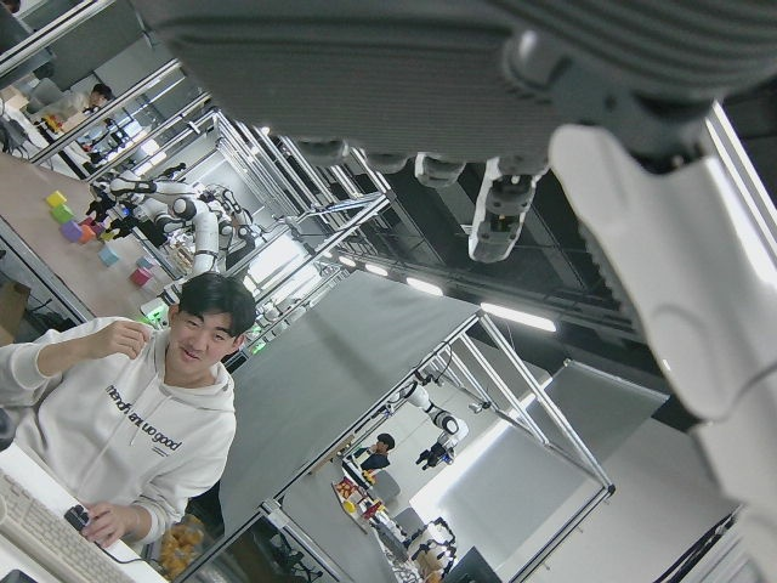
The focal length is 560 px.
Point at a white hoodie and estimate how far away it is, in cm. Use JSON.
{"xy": [125, 437], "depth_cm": 133.6}
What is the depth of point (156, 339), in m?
1.441
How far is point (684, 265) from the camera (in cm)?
7.1
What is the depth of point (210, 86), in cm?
8.4
